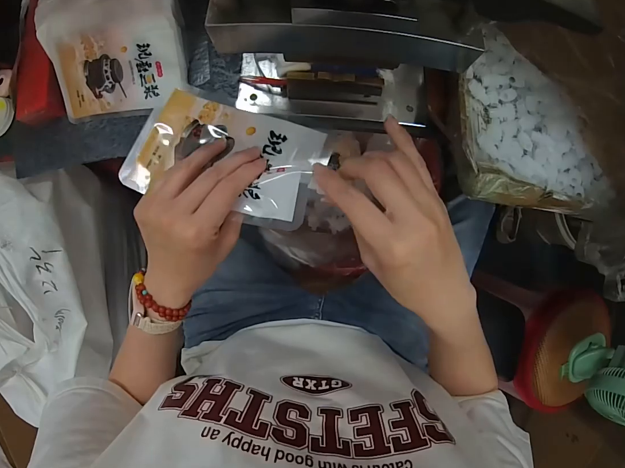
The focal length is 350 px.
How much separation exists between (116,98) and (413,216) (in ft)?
1.192

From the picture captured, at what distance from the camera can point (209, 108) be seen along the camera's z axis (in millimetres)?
294

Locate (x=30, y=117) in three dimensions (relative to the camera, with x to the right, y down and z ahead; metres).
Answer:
(-0.348, -0.146, 0.316)

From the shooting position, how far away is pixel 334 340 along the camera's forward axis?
34.9 cm

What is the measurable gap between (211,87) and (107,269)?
38.7 cm

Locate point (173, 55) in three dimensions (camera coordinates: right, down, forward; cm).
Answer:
(-14.9, -19.6, 32.8)

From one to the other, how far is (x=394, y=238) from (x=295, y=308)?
0.349 m

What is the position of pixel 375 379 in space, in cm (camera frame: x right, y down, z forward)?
(5.7, 12.8, 29.1)

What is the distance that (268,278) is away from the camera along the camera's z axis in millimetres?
518

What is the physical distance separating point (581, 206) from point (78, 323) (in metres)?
0.653

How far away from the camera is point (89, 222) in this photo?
0.483 meters

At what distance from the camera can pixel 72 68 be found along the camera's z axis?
0.316 m

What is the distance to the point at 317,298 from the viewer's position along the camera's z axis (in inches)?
21.13

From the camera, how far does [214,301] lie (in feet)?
1.617

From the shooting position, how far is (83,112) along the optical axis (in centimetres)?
35.3

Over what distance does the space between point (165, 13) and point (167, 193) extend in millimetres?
210

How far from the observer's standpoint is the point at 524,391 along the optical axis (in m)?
0.687

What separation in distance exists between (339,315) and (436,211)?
0.337 m
